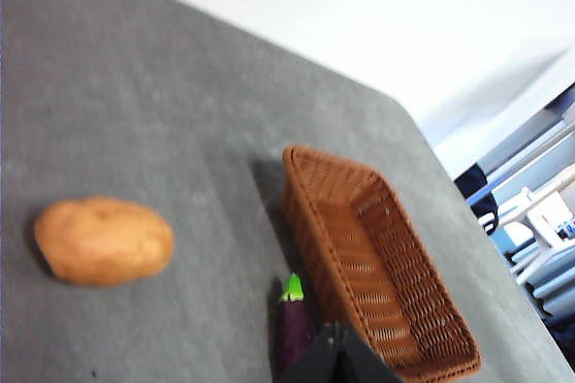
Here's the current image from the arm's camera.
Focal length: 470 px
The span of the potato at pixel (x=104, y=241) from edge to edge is 6 cm.
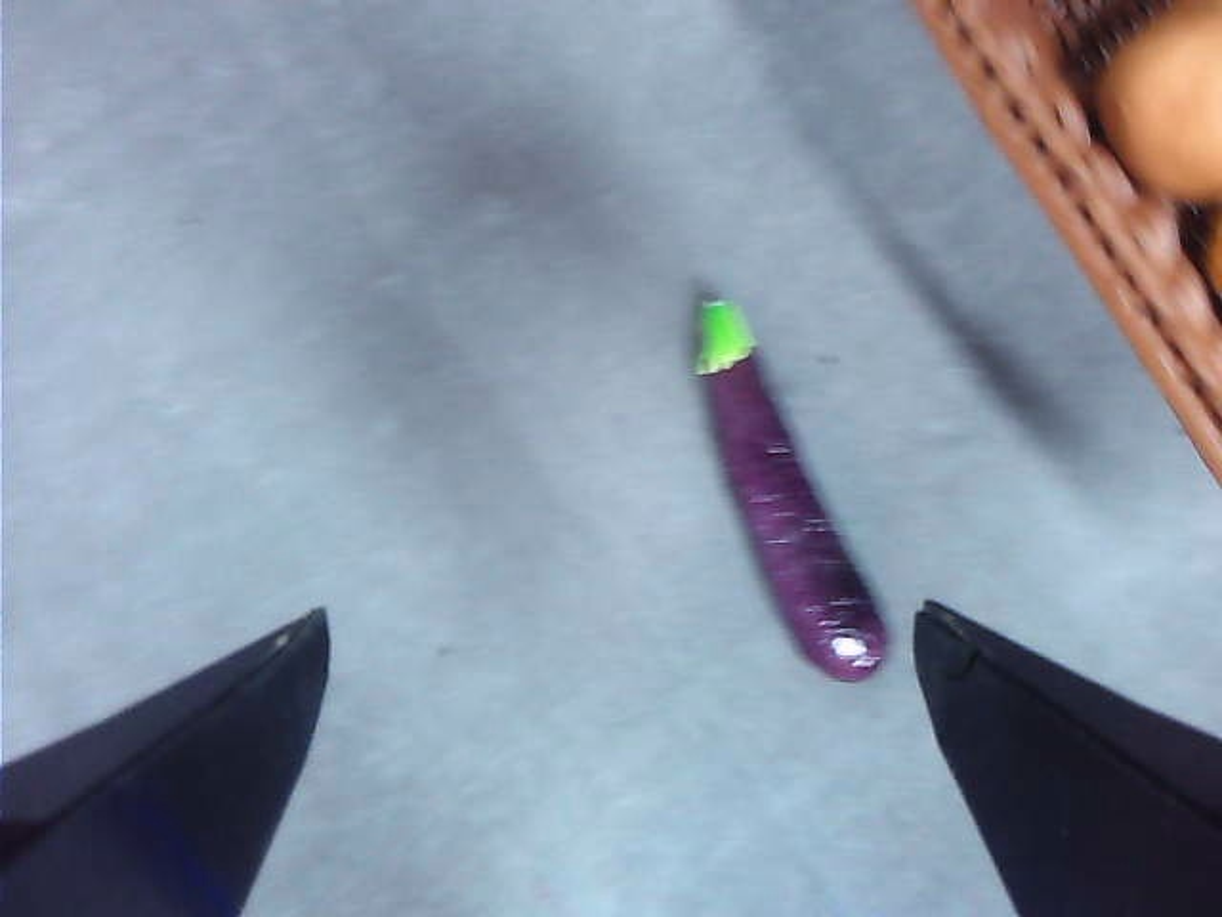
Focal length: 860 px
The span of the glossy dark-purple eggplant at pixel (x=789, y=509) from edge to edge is 3 cm.
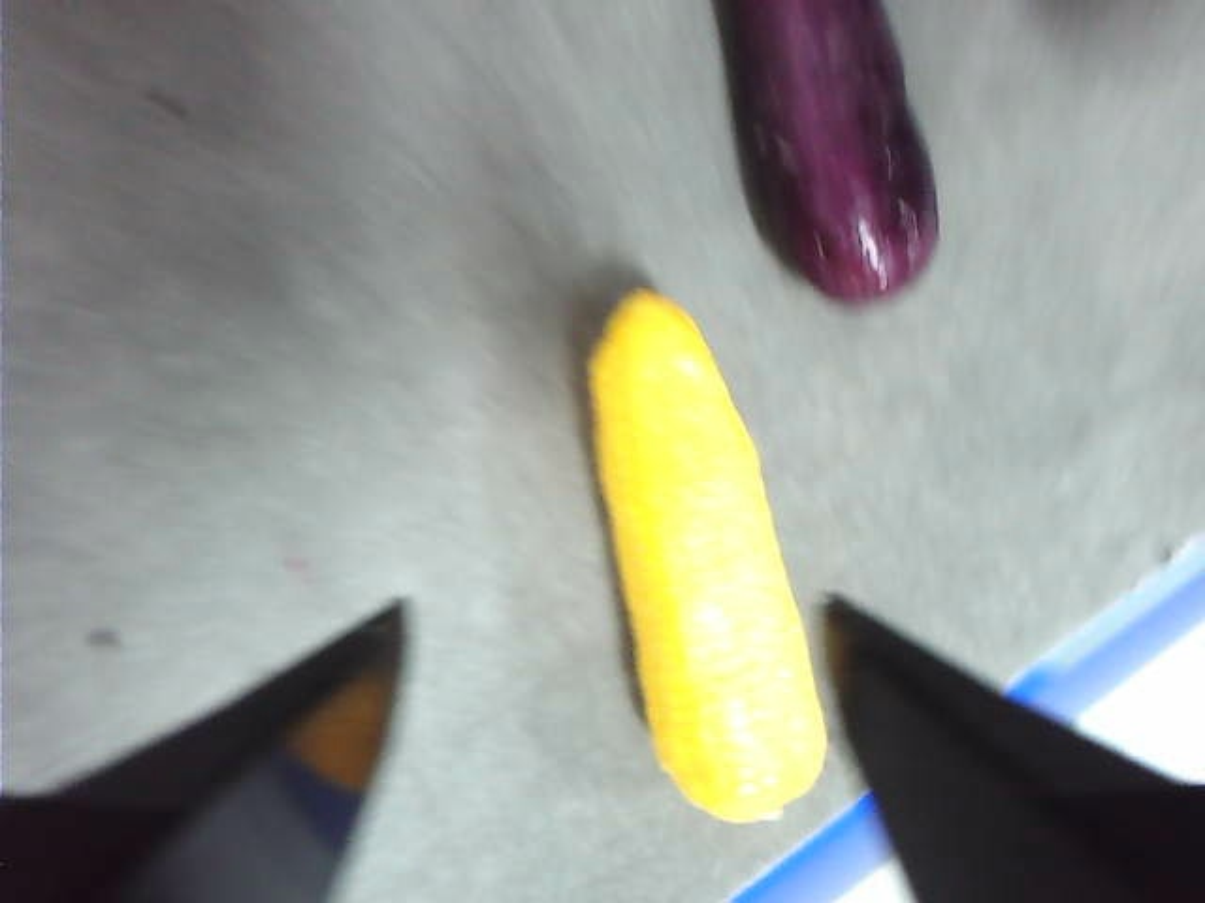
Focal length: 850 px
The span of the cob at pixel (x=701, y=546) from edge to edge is 4 cm.
